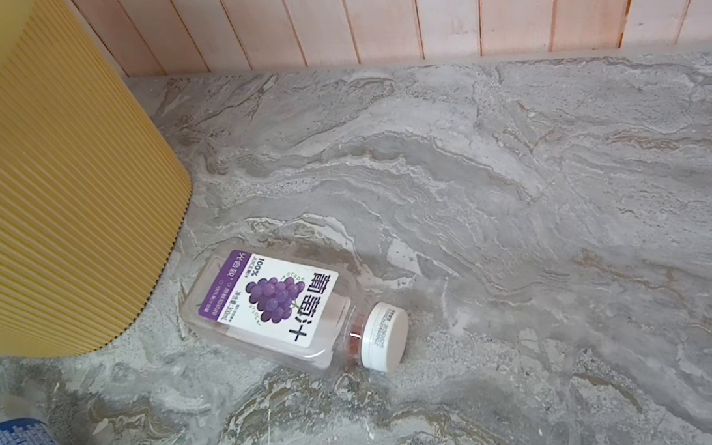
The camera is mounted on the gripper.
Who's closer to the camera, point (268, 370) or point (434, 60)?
point (268, 370)
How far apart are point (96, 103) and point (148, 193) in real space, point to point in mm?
about 76 mm
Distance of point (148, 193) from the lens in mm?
about 385 mm
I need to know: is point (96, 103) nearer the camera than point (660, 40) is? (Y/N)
Y
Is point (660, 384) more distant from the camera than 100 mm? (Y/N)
Y
